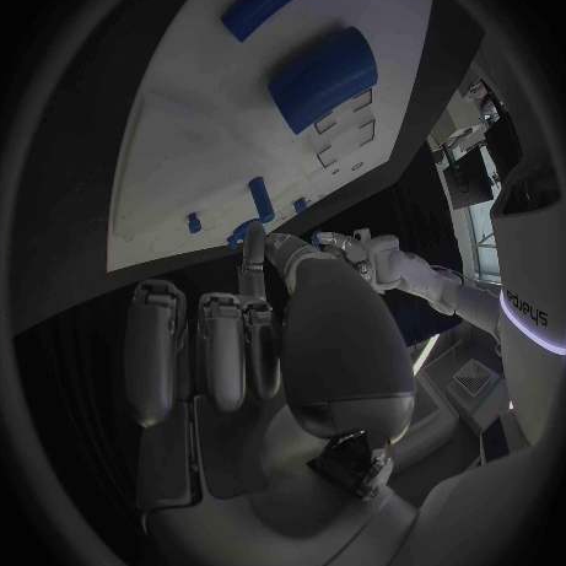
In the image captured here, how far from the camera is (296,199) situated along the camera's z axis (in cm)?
29.8

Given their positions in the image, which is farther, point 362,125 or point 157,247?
point 157,247

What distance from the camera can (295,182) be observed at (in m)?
0.231

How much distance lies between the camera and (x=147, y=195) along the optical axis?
90 millimetres

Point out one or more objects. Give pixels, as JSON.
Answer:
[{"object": "large cylinder", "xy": [322, 77]}]

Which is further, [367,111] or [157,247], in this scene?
[157,247]

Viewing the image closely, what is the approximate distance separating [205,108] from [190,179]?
0.048 m

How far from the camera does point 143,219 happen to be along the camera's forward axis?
0.348 ft

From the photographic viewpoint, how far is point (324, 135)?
0.128 metres

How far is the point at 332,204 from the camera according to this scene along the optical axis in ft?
1.551

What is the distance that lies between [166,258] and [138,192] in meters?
0.207

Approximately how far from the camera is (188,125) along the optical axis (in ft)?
0.225

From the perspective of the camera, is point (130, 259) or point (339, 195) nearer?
point (130, 259)

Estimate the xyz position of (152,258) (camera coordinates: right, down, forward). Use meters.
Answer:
(-0.206, -0.031, 0.212)

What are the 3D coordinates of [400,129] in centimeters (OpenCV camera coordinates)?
(18.0, -18.4, 17.1)

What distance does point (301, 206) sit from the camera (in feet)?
0.974

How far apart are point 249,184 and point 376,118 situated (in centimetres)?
15.9

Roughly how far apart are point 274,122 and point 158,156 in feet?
0.296
